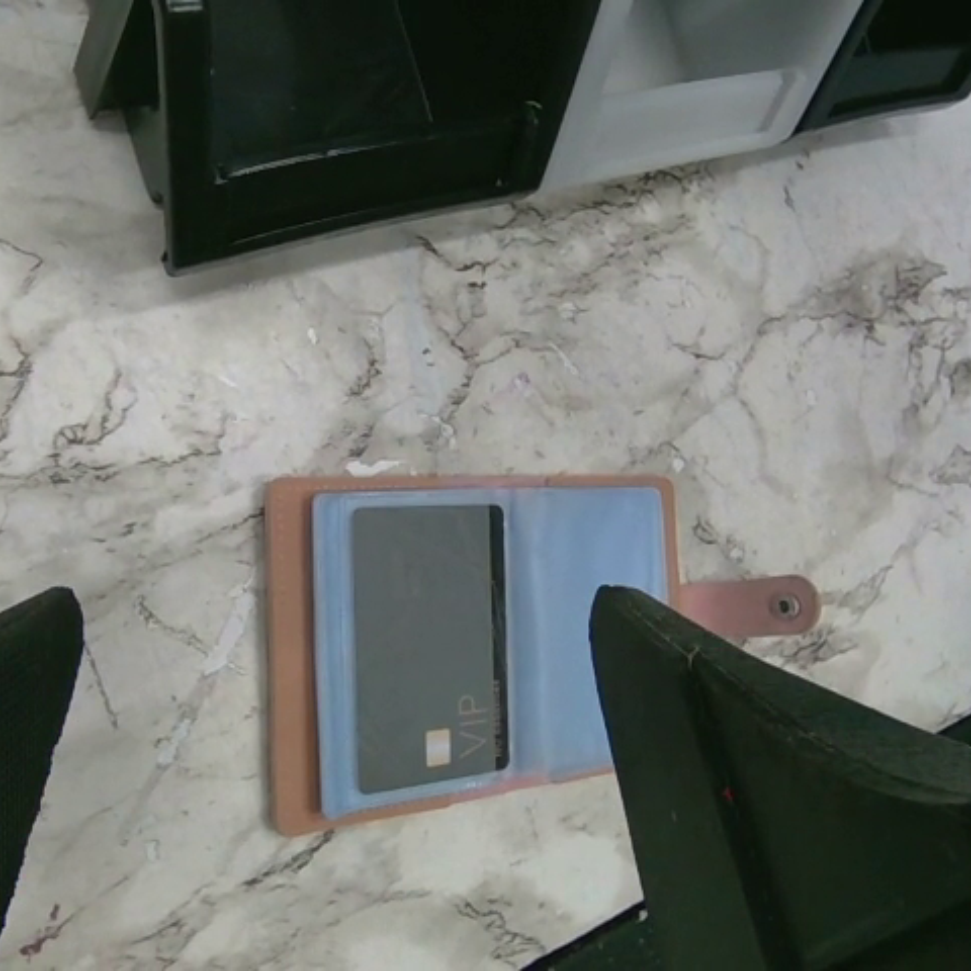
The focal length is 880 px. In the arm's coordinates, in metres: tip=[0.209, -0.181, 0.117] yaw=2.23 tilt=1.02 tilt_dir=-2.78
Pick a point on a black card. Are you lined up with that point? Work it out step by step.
Black card: at (427, 648)
Spot straight below the gripper: (179, 587)
Offset right in the picture ≈ 0.075 m
Offset up in the picture ≈ -0.019 m
Picture right, in the arm's axes = (cos(yaw), sin(yaw)) = (cos(2.23), sin(2.23)) = (-0.612, 0.790)
Picture up, in the arm's axes = (-sin(yaw), cos(yaw)) = (-0.790, -0.612)
Move = offset right × picture right + offset up × picture up = 0.075 × (-0.612, 0.790) + (-0.019) × (-0.790, -0.612) = (-0.031, 0.071) m
Target = tip + move = (0.209, -0.181) + (-0.031, 0.071) = (0.178, -0.110) m
Length of the move = √((-0.031)² + 0.071²) = 0.077 m
Lined up (within 0.02 m)? 0.077 ≥ 0.02, so no
